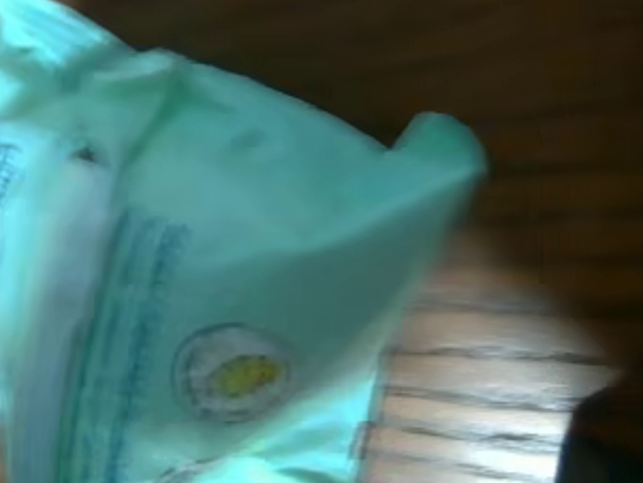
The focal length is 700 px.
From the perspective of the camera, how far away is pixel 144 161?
8.3 cm

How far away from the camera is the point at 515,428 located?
10.1 centimetres

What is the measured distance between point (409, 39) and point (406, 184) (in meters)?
0.020

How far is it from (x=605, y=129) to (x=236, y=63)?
0.053 meters

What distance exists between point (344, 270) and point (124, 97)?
0.036 meters

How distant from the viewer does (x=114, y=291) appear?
80 millimetres

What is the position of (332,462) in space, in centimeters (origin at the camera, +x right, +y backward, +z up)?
(0.1, -10.8, -3.4)

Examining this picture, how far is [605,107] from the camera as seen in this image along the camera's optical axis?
0.087 meters

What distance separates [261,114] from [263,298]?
0.025 metres

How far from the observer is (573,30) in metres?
0.087

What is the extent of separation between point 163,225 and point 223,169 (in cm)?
1.1

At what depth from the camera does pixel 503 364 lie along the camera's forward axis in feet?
0.327

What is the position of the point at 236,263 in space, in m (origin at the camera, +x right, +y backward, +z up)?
(-0.010, -0.082, -0.003)

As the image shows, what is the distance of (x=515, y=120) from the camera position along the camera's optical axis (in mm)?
92

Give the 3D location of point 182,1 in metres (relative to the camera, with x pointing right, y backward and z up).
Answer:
(-0.022, -0.108, 0.038)

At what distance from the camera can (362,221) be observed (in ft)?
0.294

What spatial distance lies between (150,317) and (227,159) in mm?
22

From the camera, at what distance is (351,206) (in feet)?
0.295
